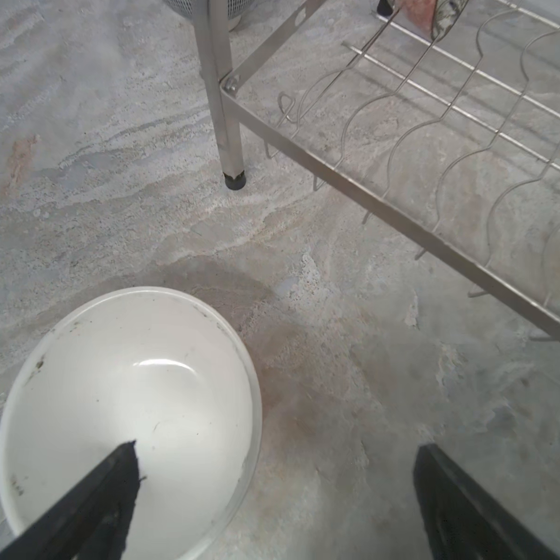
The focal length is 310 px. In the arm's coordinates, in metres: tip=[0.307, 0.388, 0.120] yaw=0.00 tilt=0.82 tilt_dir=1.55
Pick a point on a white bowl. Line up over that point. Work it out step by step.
White bowl: at (164, 363)
Spot straight below the gripper: (271, 429)
Error right in the picture ≈ -0.067 m
Error up in the picture ≈ 0.037 m
Picture right, in the arm's axes = (cos(yaw), sin(yaw)) = (cos(0.00), sin(0.00)) = (1.000, 0.000)
Picture up, in the arm's axes = (-sin(yaw), cos(yaw)) = (0.000, 1.000)
Move = error right × picture right + error up × picture up = -0.067 × (1.000, 0.000) + 0.037 × (0.000, 1.000) = (-0.067, 0.037) m
New position = tip + move = (0.307, 0.388) + (-0.067, 0.037) = (0.240, 0.425) m
Length of the move = √((-0.067)² + 0.037²) = 0.077 m
Lined up to begin with (within 0.02 m)? 0.077 ≥ 0.02, so no
